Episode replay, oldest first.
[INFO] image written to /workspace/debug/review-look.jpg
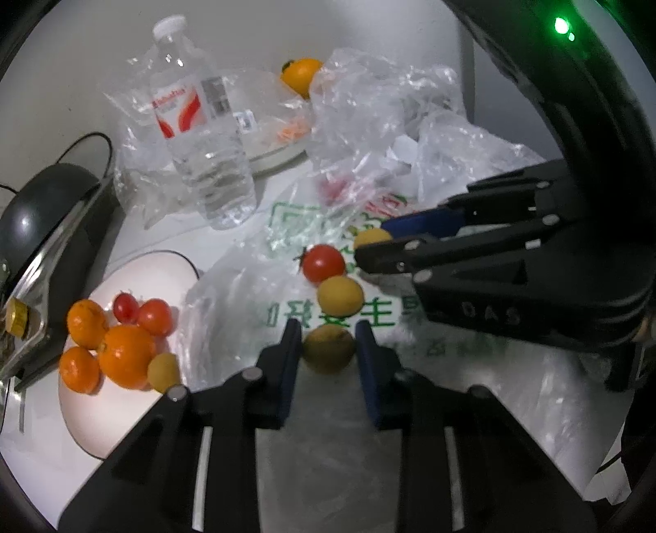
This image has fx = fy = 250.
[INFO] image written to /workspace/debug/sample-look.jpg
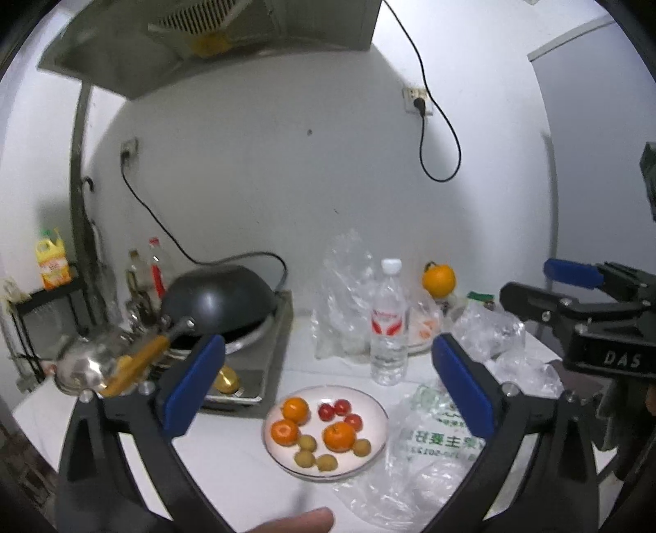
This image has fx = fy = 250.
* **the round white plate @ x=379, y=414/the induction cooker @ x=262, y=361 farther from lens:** induction cooker
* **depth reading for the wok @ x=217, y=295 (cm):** 47
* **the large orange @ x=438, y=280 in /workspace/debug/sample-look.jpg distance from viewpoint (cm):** 61
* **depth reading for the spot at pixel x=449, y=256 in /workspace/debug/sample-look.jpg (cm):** 71
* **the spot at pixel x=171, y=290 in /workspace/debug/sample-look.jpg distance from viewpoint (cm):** 48
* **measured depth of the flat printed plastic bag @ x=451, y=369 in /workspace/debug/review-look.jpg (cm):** 11
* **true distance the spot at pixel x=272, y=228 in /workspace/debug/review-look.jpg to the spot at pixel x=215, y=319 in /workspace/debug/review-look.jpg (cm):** 10
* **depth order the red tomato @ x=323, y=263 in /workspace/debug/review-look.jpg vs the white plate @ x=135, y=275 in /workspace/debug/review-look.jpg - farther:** white plate
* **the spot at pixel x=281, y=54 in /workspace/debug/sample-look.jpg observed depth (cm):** 57
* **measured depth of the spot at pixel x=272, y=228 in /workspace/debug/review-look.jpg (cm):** 19
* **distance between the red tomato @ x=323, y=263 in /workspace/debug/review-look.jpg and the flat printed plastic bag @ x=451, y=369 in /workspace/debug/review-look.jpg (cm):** 10
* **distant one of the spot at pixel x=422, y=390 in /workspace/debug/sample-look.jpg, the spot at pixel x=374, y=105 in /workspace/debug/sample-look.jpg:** spot at pixel x=374, y=105 in /workspace/debug/sample-look.jpg
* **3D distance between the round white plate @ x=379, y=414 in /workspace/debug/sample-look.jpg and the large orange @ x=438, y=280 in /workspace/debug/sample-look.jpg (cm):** 41
